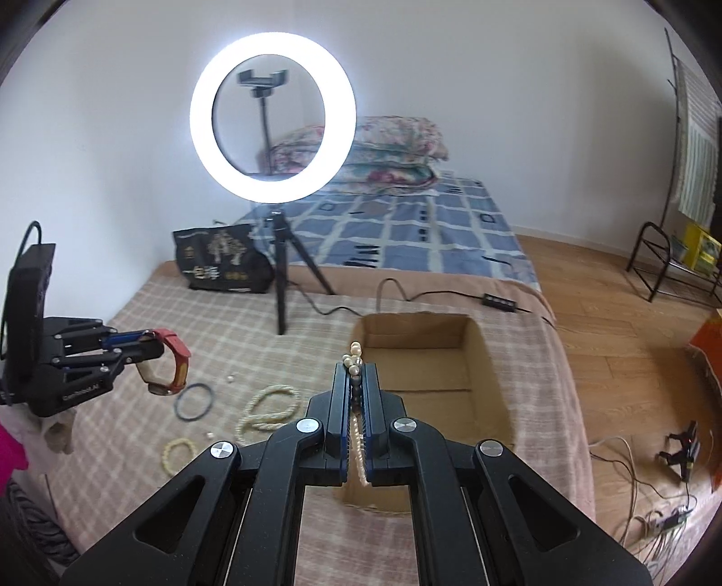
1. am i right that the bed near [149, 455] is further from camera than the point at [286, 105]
No.
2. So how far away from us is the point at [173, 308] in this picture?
522 mm.
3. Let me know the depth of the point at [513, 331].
409 mm.
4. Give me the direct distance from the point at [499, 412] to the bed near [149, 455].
451 mm.
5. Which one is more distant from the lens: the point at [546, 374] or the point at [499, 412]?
The point at [546, 374].
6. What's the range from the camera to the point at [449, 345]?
393 mm.
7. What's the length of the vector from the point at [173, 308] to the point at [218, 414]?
320 mm.
